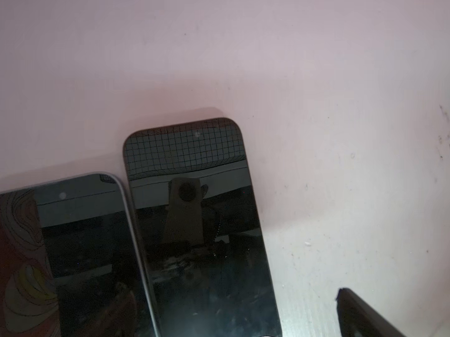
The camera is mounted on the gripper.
Prompt: I need to center on the phone at [200, 239]. Shift left or right?
Response: Relative to the gripper, the phone at [200, 239] is on the left.

Prompt: How far does the camera sit from the phone at [200, 239]?
Response: Relative to the camera, the phone at [200, 239] sits at a depth of 0.128m.

Prompt: Tell me the up/down offset of the phone at [200, 239] relative to the end effector's line of sight in the wrist image.
Response: According to the wrist camera, the phone at [200, 239] sits relative to the claw's center line at 0.002m up.

